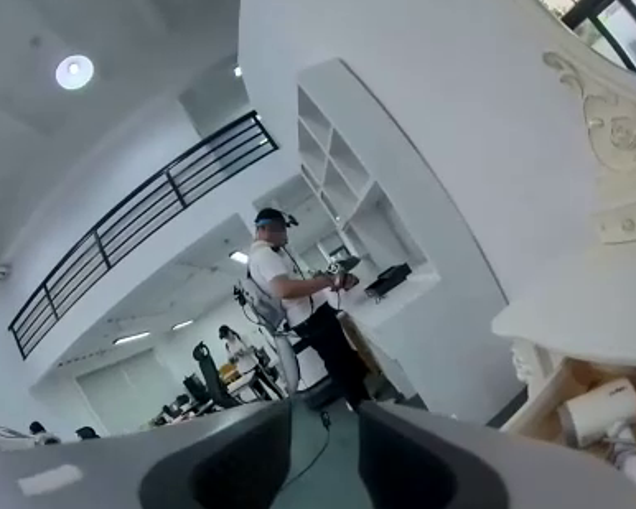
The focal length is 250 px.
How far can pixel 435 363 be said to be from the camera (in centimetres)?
92.6

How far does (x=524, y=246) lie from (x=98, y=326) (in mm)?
4834

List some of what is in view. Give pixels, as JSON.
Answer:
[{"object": "hair dryer", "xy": [598, 410]}]

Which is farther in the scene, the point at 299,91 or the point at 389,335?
the point at 299,91

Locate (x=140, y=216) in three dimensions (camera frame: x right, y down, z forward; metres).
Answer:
(-2.456, -0.567, 3.053)

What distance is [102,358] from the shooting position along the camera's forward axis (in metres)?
3.720

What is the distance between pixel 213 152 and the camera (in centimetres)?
319.4

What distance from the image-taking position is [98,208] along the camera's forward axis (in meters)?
3.232

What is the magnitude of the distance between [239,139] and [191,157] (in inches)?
28.56

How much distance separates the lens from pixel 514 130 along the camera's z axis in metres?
0.546

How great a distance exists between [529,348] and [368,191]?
3.096 feet

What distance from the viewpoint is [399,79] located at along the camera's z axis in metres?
0.832

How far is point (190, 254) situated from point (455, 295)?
10.501 feet

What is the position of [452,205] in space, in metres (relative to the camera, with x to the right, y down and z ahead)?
(0.574, -0.221, 0.984)

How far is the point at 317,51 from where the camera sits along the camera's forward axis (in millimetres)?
1153

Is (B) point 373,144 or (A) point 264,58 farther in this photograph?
(A) point 264,58

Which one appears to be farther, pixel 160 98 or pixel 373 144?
pixel 160 98

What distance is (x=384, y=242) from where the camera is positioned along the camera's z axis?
161.3 cm
